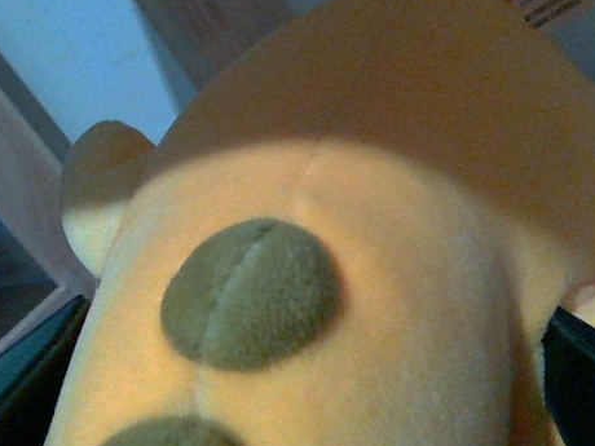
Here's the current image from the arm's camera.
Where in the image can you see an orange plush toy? column 391, row 208
